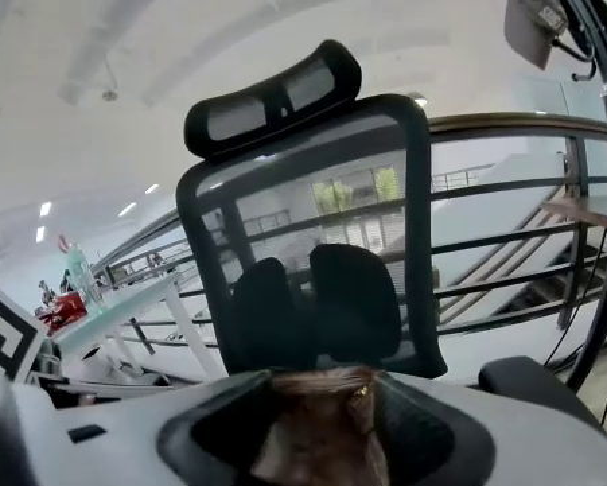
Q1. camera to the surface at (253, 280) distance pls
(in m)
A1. 0.376 m

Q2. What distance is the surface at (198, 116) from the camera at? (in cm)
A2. 38.2 cm

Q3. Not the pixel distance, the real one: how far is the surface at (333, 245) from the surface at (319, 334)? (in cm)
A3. 15.9 cm

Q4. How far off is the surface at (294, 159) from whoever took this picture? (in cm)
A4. 36.2 cm

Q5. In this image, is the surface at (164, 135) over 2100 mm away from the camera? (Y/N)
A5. Y

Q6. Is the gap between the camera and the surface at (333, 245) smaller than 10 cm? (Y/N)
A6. N

